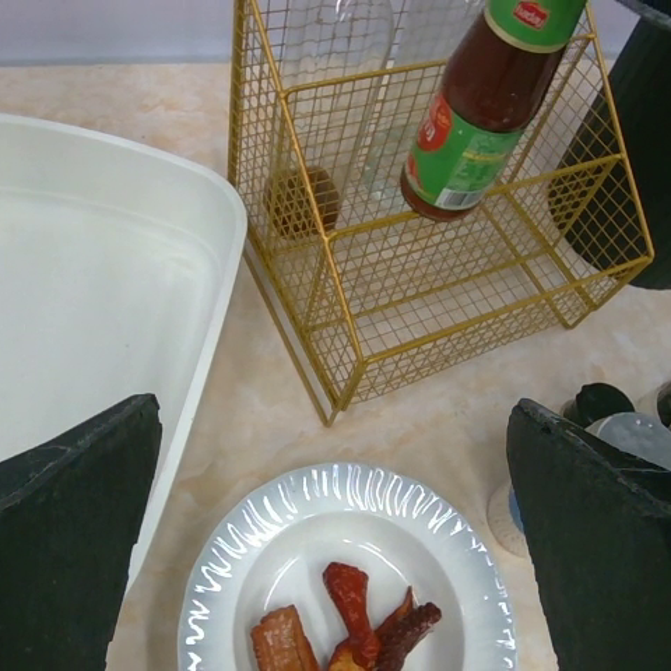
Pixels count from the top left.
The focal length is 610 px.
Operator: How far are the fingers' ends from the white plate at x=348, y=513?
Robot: 27.9 cm.
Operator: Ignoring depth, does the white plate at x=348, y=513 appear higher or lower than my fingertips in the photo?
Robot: Lower.
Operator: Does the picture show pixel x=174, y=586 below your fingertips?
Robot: Yes.
